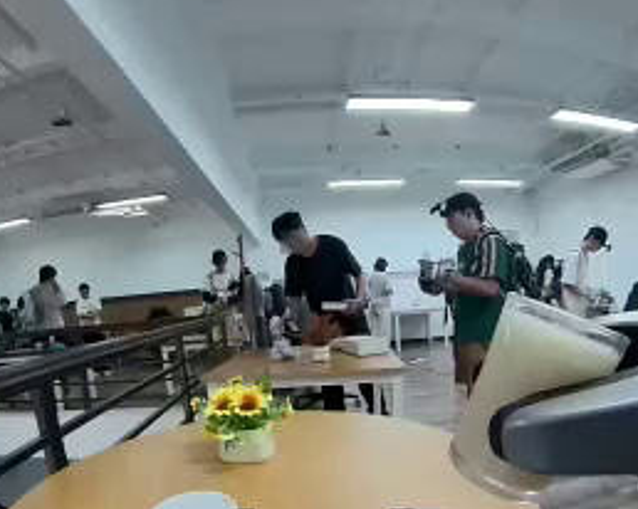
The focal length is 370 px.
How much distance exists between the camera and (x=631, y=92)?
3.860 meters

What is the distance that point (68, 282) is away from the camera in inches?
227.45

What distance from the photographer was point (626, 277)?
4944 millimetres

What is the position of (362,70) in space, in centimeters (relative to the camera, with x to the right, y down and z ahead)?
(44.8, -197.0, 390.2)

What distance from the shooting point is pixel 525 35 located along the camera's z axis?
3226 millimetres

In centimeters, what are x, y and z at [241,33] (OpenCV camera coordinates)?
(-68.7, -201.7, 323.0)

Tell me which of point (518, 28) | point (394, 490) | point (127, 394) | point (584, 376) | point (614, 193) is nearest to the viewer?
point (584, 376)

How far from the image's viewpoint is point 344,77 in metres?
4.041

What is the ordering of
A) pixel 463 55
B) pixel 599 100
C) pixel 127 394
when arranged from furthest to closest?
pixel 599 100 → pixel 463 55 → pixel 127 394

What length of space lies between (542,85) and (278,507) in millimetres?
5065

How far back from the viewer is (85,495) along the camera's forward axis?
22.15 inches

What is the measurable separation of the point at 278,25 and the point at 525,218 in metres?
5.229

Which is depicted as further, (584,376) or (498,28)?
(498,28)

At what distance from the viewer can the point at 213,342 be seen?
11.222 ft

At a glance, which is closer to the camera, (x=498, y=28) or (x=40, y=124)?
(x=498, y=28)

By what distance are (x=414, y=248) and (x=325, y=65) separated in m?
3.384

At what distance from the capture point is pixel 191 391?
2.146m

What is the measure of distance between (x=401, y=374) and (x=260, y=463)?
42.27 inches

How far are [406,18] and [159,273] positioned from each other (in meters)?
5.047

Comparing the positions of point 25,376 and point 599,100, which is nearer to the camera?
point 25,376

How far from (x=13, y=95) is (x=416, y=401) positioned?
5.264 m

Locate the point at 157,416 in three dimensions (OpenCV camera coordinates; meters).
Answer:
(-0.804, 0.769, 1.622)

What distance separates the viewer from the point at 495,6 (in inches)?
114.42
